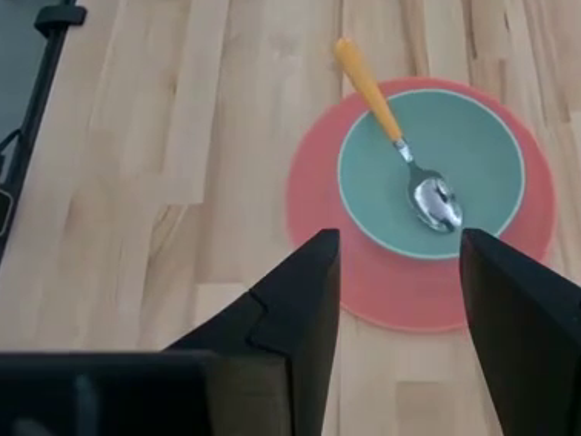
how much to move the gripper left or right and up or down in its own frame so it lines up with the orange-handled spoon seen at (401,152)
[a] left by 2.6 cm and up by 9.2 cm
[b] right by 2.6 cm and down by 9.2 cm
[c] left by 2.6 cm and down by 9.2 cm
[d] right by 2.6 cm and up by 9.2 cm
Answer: b
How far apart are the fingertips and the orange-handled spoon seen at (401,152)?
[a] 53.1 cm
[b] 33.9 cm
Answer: b
